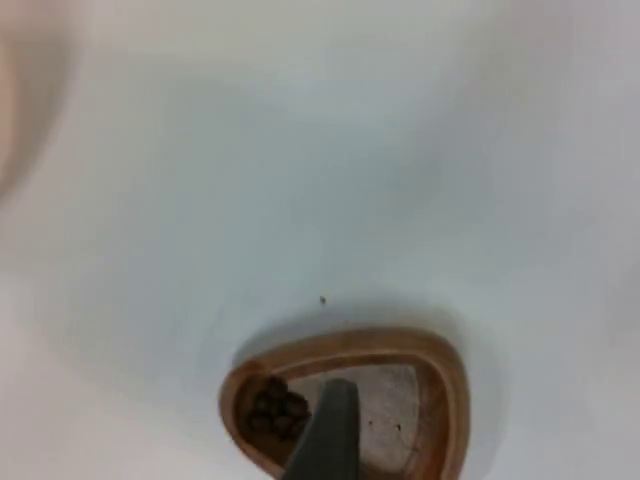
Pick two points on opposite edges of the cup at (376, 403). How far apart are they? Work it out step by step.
Real size ≈ 9.6 cm
Opposite edges: (220, 403), (468, 403)
Size in pixels = 468 - 220 = 248 px
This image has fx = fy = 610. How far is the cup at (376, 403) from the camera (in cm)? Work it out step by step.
Distance = focal length · real size / size in pixels = 610 · 9.6 / 248 = 23.6 cm
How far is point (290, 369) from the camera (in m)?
0.242
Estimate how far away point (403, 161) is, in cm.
24.8
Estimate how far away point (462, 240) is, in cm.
24.7
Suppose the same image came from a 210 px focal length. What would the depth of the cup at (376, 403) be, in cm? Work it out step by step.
Distance = focal length · real size / size in pixels = 210 · 9.6 / 248 = 8.1 cm
